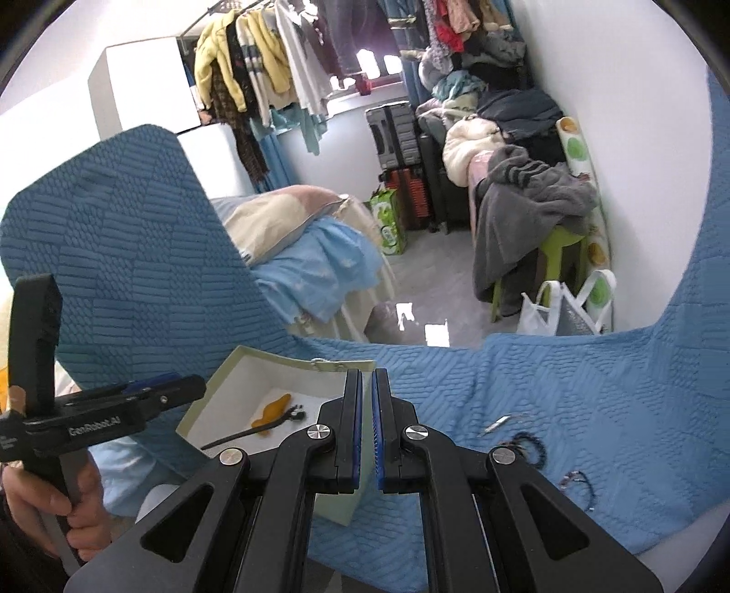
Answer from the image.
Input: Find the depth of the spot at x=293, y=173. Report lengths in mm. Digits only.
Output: 2312
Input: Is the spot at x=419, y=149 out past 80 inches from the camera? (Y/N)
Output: N
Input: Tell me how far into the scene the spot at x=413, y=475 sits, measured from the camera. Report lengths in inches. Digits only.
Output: 2.6
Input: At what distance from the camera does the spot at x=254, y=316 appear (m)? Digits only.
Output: 0.468
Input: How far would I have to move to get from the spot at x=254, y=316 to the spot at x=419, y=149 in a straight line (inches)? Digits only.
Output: 54.0
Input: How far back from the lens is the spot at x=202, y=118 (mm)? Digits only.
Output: 1697
